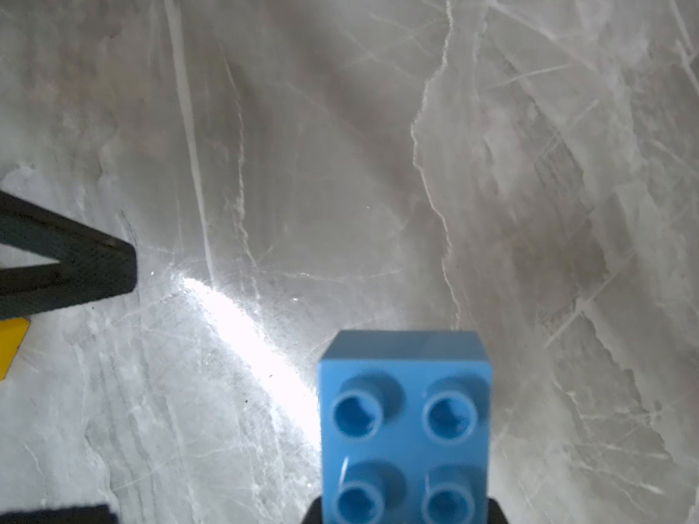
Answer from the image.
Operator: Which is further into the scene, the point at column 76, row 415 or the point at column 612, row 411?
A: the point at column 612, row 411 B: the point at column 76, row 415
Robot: B
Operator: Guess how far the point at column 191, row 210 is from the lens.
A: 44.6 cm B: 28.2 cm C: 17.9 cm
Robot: C
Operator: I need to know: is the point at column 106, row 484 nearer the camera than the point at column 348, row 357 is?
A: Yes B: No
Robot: B
